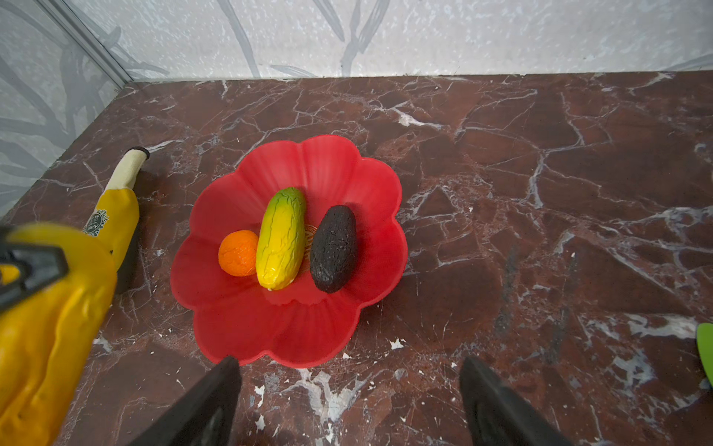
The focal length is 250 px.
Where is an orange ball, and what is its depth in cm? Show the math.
Pixel: (238, 245)
Opposite edges: (235, 275), (239, 231)
Size in pixels = sqrt((239 - 235)**2 + (275 - 231)**2) = 44 px
Actual size ~ 4.6 cm
Depth = focal length * actual size / size in pixels = 250 * 4.6 / 44 = 26.1 cm
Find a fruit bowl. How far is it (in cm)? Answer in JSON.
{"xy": [295, 324], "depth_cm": 25.1}
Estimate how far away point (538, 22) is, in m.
0.355
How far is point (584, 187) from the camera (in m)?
0.283
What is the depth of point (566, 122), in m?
0.328
